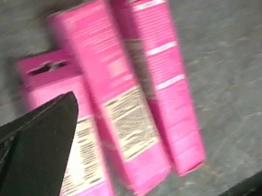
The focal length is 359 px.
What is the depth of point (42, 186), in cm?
11.1
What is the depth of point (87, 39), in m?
0.265
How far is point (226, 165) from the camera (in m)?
0.403
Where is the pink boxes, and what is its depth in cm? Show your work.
Pixel: (108, 100)
Opposite edges: (94, 108), (142, 89)
Apparent size = √((142 - 94)² + (108 - 89)²) = 52 px
Actual size ≈ 4.2 cm
Distance from the camera = focal length · actual size / apparent size = 359 · 4.2 / 52 = 29.0 cm
